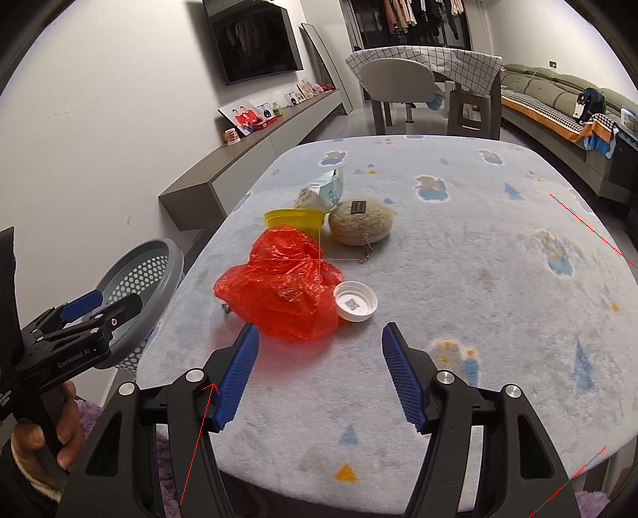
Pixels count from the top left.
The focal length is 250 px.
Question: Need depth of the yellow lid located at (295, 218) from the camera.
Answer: 257 millimeters

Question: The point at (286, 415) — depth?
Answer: 170 millimeters

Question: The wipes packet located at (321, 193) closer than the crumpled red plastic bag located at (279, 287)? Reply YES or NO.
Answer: NO

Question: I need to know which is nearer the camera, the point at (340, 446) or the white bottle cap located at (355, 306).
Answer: the point at (340, 446)

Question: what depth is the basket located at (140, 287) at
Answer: 435 millimeters

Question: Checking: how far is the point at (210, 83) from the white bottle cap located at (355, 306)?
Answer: 1502 millimeters

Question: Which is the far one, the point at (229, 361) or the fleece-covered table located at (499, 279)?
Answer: the fleece-covered table located at (499, 279)

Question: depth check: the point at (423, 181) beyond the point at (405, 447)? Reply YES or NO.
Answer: YES

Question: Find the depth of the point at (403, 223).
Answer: 297 millimeters

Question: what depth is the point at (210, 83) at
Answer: 984 millimeters

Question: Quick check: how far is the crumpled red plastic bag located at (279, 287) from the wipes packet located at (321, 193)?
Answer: 117 millimeters

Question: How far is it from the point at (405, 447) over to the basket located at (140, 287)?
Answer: 556 millimeters

